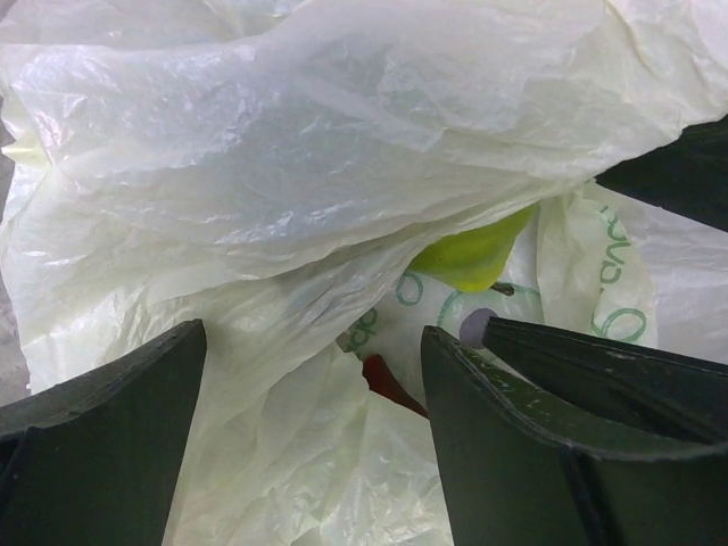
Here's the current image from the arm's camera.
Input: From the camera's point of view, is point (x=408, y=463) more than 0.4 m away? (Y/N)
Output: N
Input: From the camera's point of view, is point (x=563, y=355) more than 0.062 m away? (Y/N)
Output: Y
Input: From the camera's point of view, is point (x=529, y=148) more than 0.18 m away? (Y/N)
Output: N
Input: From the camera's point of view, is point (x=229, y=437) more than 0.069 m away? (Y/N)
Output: Y
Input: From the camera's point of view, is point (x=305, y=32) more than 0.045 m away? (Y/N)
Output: Y
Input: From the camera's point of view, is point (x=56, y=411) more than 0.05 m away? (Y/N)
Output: Y
